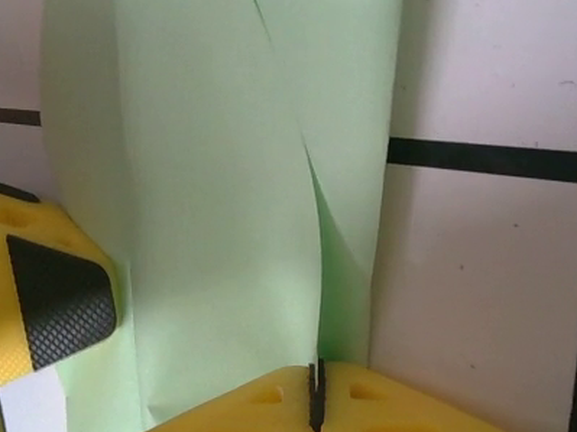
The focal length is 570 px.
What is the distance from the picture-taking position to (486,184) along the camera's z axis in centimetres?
7.8

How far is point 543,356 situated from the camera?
2.97 inches

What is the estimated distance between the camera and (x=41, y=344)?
0.118 meters

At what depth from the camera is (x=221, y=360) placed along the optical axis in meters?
0.107

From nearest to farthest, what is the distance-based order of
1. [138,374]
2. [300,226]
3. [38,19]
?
[300,226] < [138,374] < [38,19]

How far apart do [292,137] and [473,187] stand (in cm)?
3.0

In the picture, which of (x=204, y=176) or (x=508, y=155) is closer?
(x=508, y=155)

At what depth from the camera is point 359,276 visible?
0.294ft

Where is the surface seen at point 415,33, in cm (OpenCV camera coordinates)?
(1.9, -2.7, 8.3)

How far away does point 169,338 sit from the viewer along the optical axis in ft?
0.374

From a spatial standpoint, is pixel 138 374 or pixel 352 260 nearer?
pixel 352 260

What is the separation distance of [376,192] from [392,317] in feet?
0.064

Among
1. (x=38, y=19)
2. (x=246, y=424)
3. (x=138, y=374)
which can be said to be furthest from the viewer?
(x=38, y=19)

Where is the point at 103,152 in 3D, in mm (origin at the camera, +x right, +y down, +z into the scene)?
(-41, -14, 128)

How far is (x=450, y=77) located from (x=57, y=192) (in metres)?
0.103

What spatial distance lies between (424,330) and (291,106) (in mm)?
40

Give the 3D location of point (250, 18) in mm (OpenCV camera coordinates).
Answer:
(-6, -33, 94)

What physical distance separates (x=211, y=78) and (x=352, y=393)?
0.187 ft

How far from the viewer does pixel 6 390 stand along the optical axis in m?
0.169

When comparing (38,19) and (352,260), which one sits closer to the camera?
(352,260)

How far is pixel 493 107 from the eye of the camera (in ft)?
0.251

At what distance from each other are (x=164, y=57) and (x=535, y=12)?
0.065 meters

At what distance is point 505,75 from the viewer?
75 millimetres
